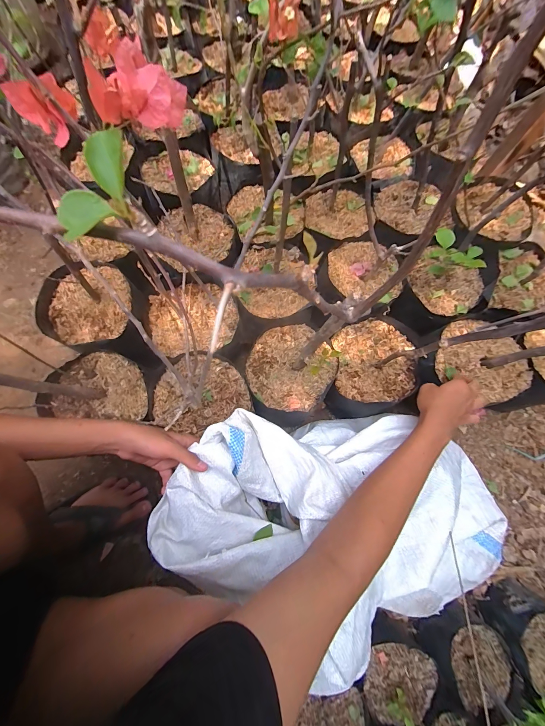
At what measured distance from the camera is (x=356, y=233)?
1.884 ft

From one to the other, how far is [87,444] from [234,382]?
0.21 m

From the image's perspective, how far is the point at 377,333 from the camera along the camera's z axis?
1.707 ft

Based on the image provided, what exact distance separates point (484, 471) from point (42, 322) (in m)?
0.91

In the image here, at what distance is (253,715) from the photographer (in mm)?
174

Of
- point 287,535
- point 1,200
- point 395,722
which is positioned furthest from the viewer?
point 1,200

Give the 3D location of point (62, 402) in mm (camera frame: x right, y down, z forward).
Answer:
(-337, 64, 450)

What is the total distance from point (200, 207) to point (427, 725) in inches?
36.06

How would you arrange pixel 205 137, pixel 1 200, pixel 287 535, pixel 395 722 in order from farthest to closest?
pixel 1 200 > pixel 205 137 > pixel 395 722 > pixel 287 535

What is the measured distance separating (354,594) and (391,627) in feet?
1.16

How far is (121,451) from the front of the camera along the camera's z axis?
0.35 m

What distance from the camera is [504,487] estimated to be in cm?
62.3

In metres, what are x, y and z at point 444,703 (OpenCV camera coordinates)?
(0.269, 0.532, 0.428)

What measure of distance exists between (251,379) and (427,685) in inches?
21.66

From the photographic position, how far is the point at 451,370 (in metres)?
0.50

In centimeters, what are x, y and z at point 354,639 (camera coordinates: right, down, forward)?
(9.2, 31.1, 31.0)

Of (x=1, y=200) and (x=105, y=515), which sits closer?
(x=105, y=515)

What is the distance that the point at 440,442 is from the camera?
1.213 ft

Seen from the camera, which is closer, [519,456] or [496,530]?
[496,530]

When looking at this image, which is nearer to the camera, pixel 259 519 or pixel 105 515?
pixel 259 519

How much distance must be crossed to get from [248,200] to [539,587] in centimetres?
100.1

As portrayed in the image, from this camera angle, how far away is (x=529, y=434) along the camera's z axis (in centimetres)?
67.8

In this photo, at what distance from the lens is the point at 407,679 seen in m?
0.43
